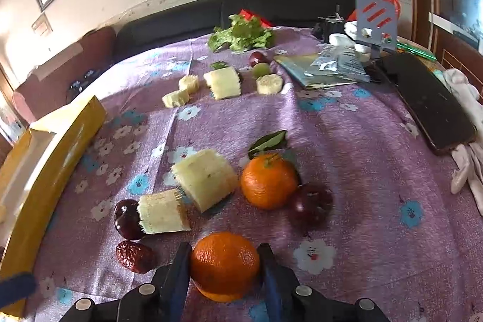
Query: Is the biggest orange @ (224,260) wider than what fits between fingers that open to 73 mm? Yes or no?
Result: no
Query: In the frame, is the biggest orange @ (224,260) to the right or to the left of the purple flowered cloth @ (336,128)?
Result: left
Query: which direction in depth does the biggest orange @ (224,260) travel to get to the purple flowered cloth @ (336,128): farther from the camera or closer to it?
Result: farther
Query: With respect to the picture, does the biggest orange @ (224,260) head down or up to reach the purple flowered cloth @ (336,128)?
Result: up
